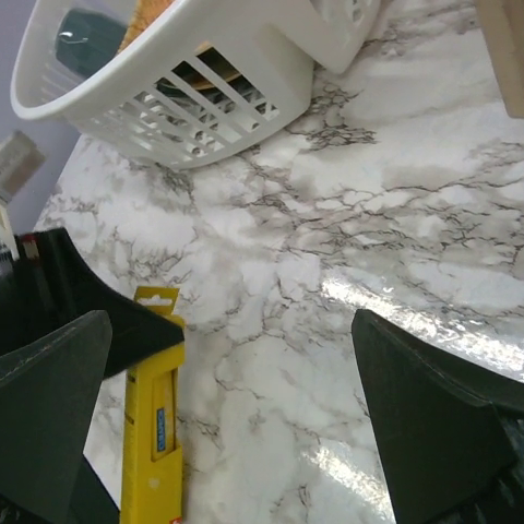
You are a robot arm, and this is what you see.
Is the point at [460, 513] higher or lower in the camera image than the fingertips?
Lower.

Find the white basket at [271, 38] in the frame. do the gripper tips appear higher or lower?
Lower.

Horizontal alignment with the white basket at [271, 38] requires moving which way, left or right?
right

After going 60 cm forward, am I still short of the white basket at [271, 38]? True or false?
False.

